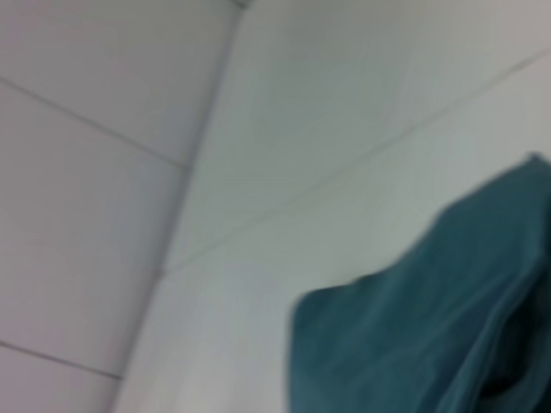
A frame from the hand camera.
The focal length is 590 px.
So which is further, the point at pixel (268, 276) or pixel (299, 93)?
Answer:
pixel (299, 93)
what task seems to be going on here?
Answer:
Possibly handling or folding cloth, but it's not clear
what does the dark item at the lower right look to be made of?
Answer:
Fabric, by the look of it
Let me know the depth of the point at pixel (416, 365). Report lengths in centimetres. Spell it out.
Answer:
thirty-eight centimetres
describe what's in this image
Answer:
A blurry, tilted view of pale panelled or tiled surfaces with a piece of dark teal material at the lower right.
